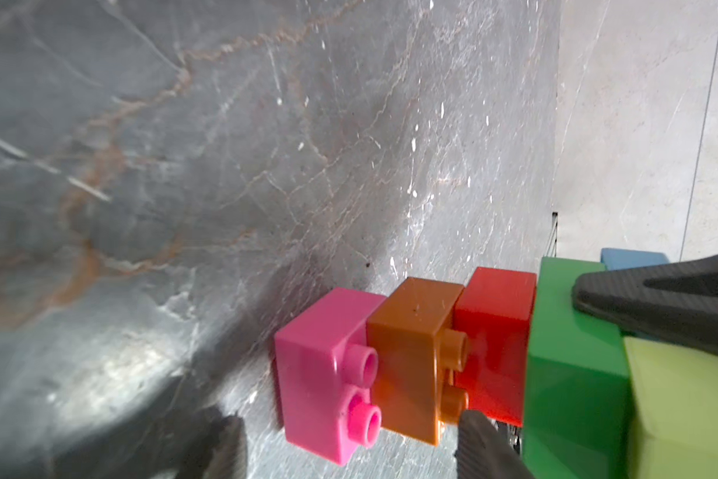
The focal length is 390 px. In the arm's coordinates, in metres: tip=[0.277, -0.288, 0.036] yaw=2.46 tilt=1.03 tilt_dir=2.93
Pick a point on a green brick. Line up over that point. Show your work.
Green brick: at (579, 385)
Going straight down, the gripper lands at: (350, 440)
Gap right in the picture ~ 0.013 m
Gap up in the picture ~ 0.019 m
Picture right, in the arm's axes = (cos(yaw), sin(yaw)) = (cos(2.46), sin(2.46)) = (-0.777, 0.630)
Picture up, in the arm's axes = (-sin(yaw), cos(yaw)) = (-0.630, -0.777)
Move = gap right * picture right + gap up * picture up = 0.013 * (-0.777, 0.630) + 0.019 * (-0.630, -0.777) = (-0.022, -0.007) m
New position = tip + move = (0.277, -0.288) + (-0.022, -0.007) = (0.255, -0.295) m
Length of the move = sqrt((-0.022)**2 + (-0.007)**2) = 0.023 m
Lined up already (within 0.02 m)? 0.023 >= 0.02, so no
